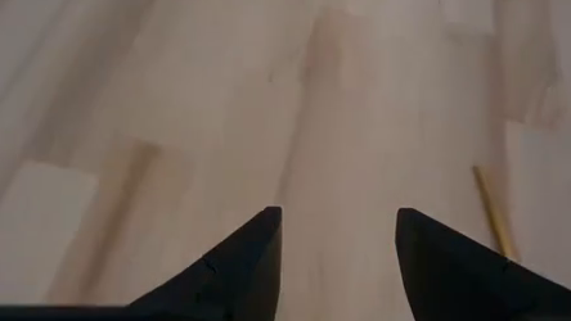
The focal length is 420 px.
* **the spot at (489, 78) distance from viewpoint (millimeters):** 290
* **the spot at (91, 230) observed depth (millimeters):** 215
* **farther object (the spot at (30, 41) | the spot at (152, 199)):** spot at (30, 41)
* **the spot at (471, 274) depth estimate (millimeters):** 67
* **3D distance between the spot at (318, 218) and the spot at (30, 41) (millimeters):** 206
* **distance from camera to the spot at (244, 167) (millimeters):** 239
